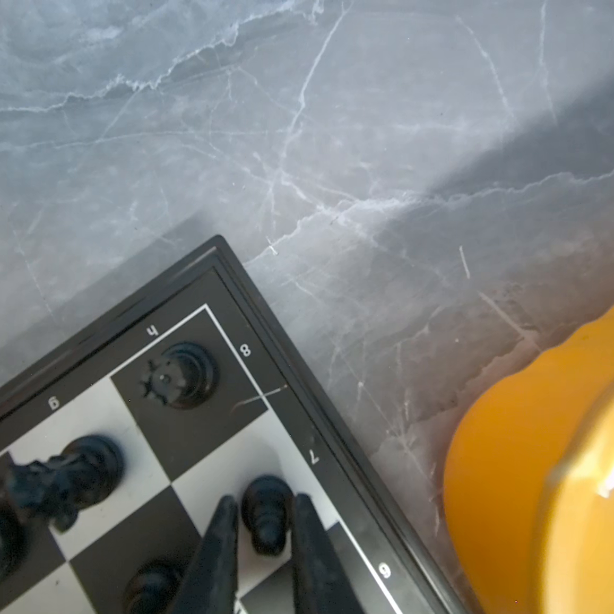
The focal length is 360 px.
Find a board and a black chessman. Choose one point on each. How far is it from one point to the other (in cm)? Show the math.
Board: at (268, 425), depth ≈ 10.6 cm
Black chessman: at (49, 489), depth ≈ 8.1 cm
Difference in the image plane ≈ 5.1 cm
Depth difference = 10.6 - 8.1 = 2.5 cm
Distance = √(difference in the image plane² + depth difference²) = √(5.1² + 2.5²) = 5.7 cm
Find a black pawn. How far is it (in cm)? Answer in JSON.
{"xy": [268, 494], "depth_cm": 9.9}
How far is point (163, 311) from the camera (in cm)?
11.1
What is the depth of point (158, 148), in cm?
13.8
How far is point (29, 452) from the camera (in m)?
0.107
